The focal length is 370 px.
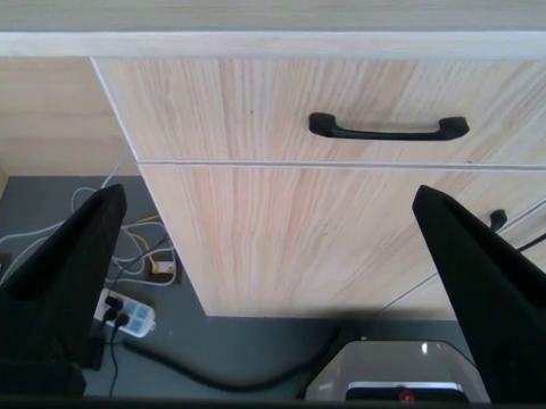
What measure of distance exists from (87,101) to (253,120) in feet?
2.425

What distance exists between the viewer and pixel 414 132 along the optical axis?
1.084 ft

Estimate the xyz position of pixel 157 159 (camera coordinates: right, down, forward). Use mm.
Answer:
(-110, -43, 355)

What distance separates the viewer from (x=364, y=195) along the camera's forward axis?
426 millimetres

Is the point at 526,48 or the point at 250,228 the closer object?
the point at 526,48

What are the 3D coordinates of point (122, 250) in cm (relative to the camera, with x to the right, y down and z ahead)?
(-43.7, 13.4, 106.6)

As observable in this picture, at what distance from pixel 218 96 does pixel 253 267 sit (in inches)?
15.60

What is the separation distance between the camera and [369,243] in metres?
0.550

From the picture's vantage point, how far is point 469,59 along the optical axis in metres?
0.264

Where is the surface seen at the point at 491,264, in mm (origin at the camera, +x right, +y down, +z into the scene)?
(56, 15, 100)

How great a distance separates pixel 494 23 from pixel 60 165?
3.784 feet

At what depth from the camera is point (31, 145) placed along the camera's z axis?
101.8cm

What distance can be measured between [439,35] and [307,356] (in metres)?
0.890

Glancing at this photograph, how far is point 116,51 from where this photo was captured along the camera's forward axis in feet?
0.798

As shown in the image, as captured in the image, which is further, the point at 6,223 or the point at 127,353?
the point at 6,223

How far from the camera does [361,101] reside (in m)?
0.296

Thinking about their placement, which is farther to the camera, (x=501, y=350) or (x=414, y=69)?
(x=414, y=69)

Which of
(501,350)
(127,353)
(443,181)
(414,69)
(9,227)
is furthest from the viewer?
(9,227)

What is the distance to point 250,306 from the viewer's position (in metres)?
0.877

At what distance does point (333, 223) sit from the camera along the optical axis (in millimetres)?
488

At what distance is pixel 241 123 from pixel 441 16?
0.513ft

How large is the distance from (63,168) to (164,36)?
1.046 meters

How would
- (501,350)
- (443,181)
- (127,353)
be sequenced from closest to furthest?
(501,350) < (443,181) < (127,353)
